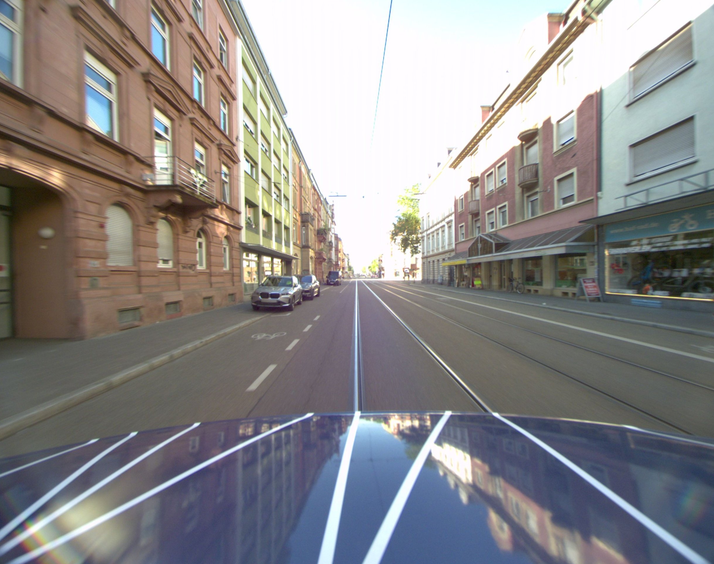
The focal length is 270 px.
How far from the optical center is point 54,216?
21.3 ft

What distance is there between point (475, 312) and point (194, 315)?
11.6 meters

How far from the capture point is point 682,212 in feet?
29.7

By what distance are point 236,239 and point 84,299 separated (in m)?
8.94

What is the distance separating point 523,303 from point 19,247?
18169 millimetres

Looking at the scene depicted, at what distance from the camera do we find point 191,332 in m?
8.08

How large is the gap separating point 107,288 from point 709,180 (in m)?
18.3

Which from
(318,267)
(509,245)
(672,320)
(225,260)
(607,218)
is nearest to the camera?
(672,320)

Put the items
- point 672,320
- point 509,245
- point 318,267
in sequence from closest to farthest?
point 672,320 → point 509,245 → point 318,267

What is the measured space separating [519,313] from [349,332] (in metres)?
7.59

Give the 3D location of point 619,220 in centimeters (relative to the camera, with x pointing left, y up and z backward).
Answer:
(-1067, 250, -1080)

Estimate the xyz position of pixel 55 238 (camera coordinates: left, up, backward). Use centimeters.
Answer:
(732, 106, -652)

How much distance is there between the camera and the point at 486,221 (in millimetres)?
22853

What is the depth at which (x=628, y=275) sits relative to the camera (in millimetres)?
11732

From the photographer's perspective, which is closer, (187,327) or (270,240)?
(187,327)

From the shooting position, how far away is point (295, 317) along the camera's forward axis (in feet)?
37.1

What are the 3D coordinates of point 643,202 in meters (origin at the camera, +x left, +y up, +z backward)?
(-11.08, 3.08, -10.24)

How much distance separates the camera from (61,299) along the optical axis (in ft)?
21.5

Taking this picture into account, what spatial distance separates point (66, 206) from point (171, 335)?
391cm

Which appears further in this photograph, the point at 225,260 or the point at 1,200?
the point at 225,260

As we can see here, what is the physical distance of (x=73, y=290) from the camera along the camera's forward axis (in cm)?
647

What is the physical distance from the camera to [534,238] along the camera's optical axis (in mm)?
16593

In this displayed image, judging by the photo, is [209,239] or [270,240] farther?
[270,240]
